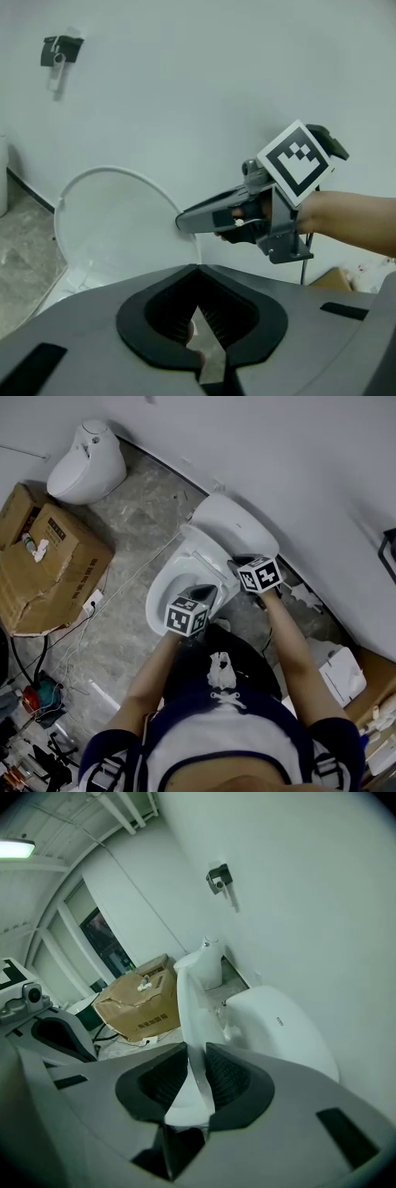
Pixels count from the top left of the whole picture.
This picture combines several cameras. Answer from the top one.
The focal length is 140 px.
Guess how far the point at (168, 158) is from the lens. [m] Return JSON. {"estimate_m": 0.509}
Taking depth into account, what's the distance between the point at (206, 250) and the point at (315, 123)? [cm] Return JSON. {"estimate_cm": 70.9}
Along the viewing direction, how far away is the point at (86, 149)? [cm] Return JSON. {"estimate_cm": 52.5}
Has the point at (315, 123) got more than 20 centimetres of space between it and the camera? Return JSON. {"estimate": true}
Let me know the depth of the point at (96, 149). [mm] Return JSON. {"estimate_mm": 521}
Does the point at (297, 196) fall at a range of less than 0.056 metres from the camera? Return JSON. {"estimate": false}
